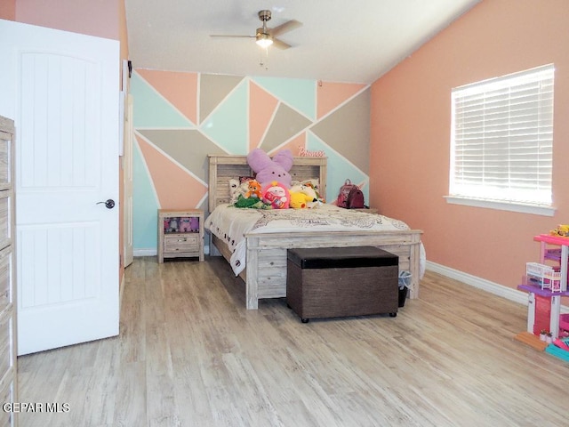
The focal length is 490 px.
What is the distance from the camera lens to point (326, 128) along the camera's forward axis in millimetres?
6668

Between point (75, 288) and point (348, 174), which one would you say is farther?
point (348, 174)

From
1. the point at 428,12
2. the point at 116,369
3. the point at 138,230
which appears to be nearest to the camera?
the point at 116,369

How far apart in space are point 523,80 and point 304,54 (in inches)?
98.2

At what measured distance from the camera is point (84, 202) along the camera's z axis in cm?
295

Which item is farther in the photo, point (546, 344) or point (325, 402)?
point (546, 344)

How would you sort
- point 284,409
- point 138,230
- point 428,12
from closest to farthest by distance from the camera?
1. point 284,409
2. point 428,12
3. point 138,230

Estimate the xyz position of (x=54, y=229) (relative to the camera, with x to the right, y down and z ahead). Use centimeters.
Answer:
(-135, 9, 286)

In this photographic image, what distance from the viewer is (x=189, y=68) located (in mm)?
5980

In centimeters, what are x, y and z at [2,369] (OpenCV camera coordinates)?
(-91, 50, 157)

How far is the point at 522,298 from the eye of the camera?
4.08 metres

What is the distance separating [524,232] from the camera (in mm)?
4129

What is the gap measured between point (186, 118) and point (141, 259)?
1825 mm

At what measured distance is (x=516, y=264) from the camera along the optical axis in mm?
4211

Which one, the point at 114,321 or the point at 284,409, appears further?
the point at 114,321

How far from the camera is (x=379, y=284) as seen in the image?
356 cm

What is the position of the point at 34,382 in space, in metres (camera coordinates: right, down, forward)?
(-1.25, 0.85, 2.44)

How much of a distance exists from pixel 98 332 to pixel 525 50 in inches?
156

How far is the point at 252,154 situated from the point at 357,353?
366 centimetres

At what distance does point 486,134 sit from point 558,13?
1.18 meters

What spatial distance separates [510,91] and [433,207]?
1.53 m

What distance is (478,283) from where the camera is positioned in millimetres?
4641

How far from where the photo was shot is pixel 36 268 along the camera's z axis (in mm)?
2811
